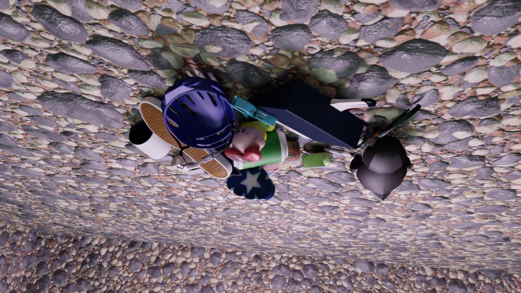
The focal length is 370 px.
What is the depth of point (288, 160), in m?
1.010
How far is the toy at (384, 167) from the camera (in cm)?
95.7
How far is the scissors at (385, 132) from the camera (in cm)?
87.5
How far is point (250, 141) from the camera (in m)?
0.848
